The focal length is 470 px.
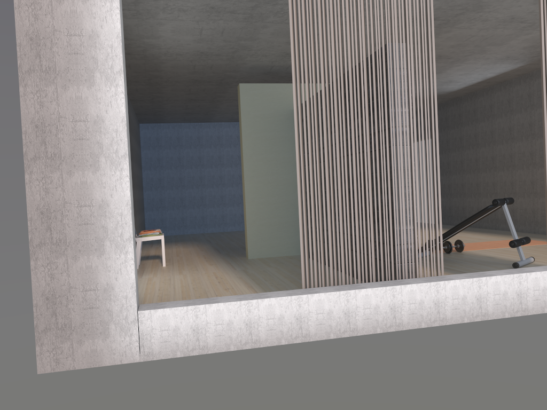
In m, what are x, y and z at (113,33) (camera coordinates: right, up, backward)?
(-0.95, 1.02, -2.81)

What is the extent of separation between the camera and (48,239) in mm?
2753

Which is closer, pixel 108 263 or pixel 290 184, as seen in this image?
pixel 108 263

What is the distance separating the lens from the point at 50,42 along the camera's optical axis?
2738 millimetres

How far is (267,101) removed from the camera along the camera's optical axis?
22.4 feet

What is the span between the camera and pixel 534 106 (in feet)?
26.4

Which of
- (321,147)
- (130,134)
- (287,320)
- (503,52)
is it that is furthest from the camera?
(130,134)

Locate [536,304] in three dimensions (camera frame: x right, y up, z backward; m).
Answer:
(1.93, -0.73, -3.48)

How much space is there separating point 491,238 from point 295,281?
4.40m

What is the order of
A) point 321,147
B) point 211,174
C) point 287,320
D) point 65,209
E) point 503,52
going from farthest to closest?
point 211,174 → point 503,52 → point 321,147 → point 287,320 → point 65,209

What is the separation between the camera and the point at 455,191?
1039 centimetres

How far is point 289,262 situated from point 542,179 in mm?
4789

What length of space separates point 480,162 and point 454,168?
909 mm

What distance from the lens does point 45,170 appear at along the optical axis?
2744 mm

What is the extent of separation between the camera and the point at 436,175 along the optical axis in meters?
11.1

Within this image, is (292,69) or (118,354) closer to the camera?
(118,354)

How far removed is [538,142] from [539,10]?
16.1ft

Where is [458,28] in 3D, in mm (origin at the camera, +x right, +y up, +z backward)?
(2179, 2085, -5577)

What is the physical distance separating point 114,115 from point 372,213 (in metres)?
1.87

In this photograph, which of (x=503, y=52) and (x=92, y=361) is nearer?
(x=92, y=361)

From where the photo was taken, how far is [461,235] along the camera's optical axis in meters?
8.47

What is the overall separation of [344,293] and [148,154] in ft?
30.6

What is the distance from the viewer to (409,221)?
404cm
